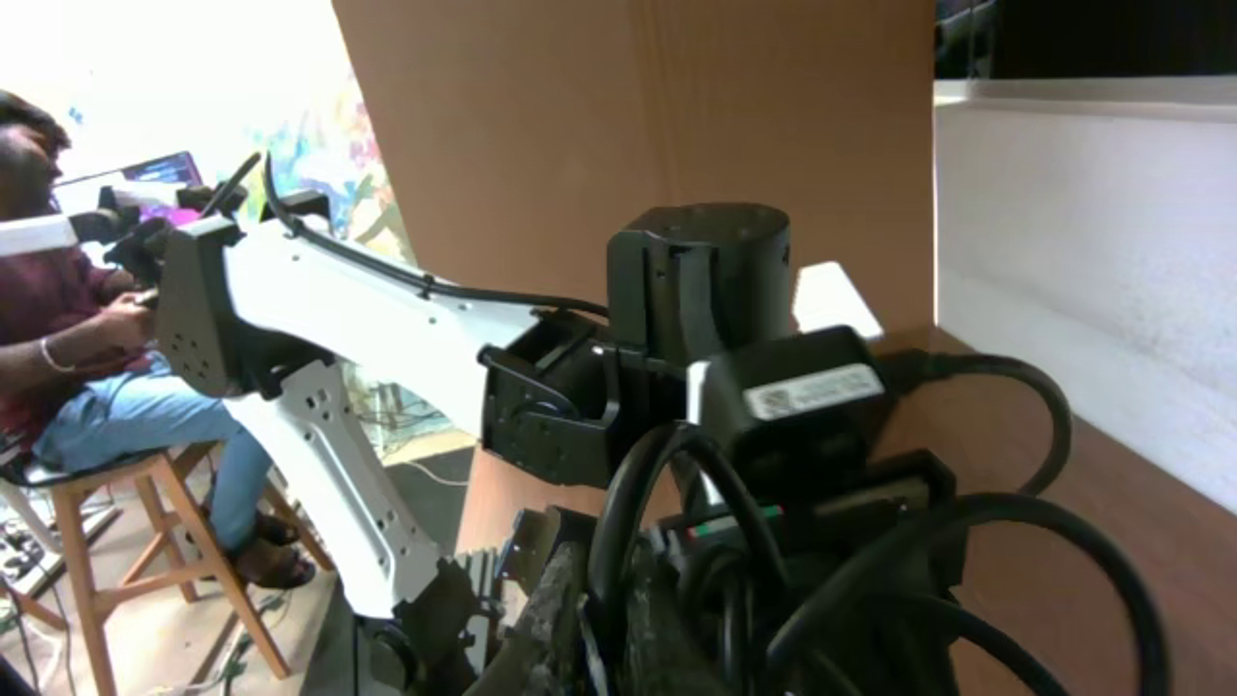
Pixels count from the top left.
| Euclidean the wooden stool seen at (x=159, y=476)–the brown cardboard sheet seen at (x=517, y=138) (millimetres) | 1291 |
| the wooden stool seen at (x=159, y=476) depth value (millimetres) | 1503 |
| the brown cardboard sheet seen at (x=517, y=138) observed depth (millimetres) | 894 |
